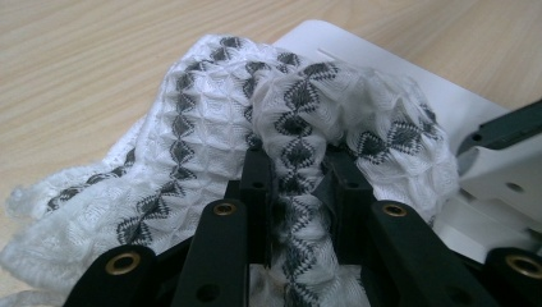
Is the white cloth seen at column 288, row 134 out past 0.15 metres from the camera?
No.
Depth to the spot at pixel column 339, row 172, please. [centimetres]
8.3 centimetres.
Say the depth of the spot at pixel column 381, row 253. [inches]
2.5 inches.
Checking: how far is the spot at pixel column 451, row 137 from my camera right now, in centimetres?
16.1 centimetres.
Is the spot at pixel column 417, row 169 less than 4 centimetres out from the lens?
No.
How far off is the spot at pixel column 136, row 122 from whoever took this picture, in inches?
5.1 inches.
